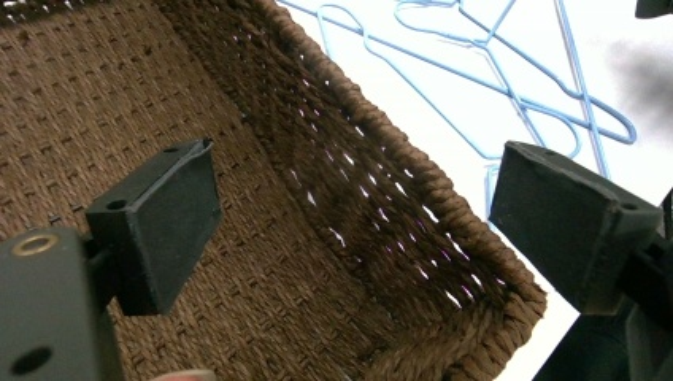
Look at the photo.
<question>The spot at pixel (265,64) or the spot at pixel (454,302), which one's closer? Tell me briefly.</question>
<answer>Should be the spot at pixel (454,302).</answer>
<question>What's the z-distance of the spot at pixel (551,250) from the camera, in centimetres? Answer in a sentence.</question>
<answer>Its depth is about 8.0 centimetres.</answer>
<question>Where along the depth axis is the spot at pixel (283,334), counting from the camera, in centimetres? Tell me briefly.</question>
<answer>19.2 centimetres or so.</answer>
<question>In this picture, how far from the camera is the spot at pixel (296,305), in centimetres? Tell me briefly.</question>
<answer>20.0 centimetres from the camera.</answer>
